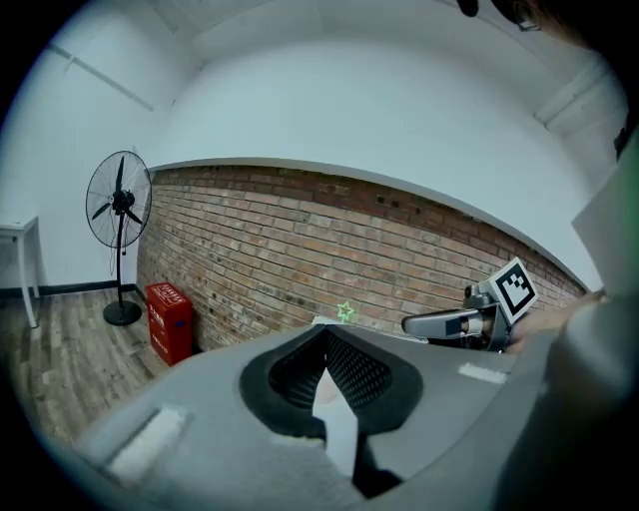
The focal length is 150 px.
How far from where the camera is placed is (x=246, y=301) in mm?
787

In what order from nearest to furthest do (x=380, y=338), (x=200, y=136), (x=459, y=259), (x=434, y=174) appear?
1. (x=380, y=338)
2. (x=434, y=174)
3. (x=459, y=259)
4. (x=200, y=136)

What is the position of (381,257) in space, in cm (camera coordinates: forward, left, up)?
(67.4, -28.4, -2.0)

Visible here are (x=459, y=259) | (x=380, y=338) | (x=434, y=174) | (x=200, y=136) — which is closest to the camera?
(x=380, y=338)

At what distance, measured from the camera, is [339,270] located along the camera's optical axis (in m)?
0.704

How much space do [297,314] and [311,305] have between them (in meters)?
0.092

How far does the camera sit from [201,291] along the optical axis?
33.68 inches

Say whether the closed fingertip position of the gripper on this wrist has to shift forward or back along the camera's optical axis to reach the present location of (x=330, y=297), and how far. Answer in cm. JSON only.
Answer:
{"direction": "forward", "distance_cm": 59.8}

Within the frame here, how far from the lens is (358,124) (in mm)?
559

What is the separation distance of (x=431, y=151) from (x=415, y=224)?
34.9cm

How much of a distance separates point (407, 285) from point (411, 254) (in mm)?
153

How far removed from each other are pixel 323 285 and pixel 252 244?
451 mm

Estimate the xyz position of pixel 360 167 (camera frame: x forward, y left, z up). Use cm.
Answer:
(55.8, -16.3, 35.5)

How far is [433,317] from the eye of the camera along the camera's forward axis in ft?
0.537

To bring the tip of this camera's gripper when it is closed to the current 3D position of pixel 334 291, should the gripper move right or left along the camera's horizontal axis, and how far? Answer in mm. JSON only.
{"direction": "right", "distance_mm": 59}

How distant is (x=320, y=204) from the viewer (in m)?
0.727

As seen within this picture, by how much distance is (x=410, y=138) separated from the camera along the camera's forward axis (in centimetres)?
52.1

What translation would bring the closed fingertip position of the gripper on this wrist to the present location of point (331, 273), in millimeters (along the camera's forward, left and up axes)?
(600, -44, -44)

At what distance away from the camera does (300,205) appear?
2.444ft

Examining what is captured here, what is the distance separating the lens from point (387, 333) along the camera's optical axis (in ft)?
2.153

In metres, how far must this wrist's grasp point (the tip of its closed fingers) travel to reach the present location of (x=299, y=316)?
0.689

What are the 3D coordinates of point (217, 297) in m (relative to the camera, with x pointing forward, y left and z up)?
(0.827, 0.658, -0.282)

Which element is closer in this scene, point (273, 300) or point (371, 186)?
point (371, 186)

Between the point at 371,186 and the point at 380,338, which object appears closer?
the point at 380,338

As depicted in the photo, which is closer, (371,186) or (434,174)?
(434,174)

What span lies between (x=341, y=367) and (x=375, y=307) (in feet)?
2.179

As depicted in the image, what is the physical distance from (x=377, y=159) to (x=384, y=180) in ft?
0.308
